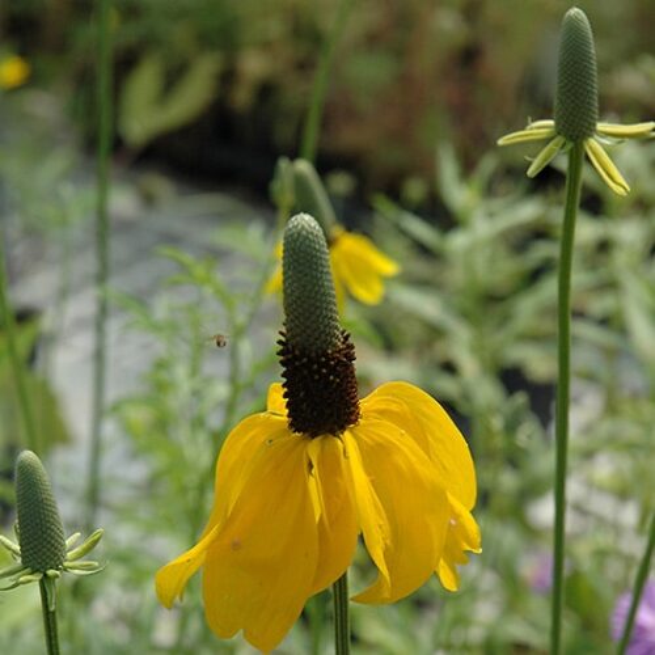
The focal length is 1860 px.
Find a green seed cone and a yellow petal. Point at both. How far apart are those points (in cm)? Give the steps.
Green seed cone: at (308, 287), depth ≈ 21.1 cm
Yellow petal: at (223, 497), depth ≈ 22.3 cm
Difference across the image ≈ 2.7 cm
Depth difference = 22.3 - 21.1 = 1.2 cm
Distance = √(difference across the image² + depth difference²) = √(2.7² + 1.2²) = 3.0 cm
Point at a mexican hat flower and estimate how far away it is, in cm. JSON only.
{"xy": [325, 478], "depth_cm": 21.3}
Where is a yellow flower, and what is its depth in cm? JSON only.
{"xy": [351, 267], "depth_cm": 37.6}
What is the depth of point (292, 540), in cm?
21.1
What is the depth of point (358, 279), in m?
0.373
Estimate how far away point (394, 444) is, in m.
0.216
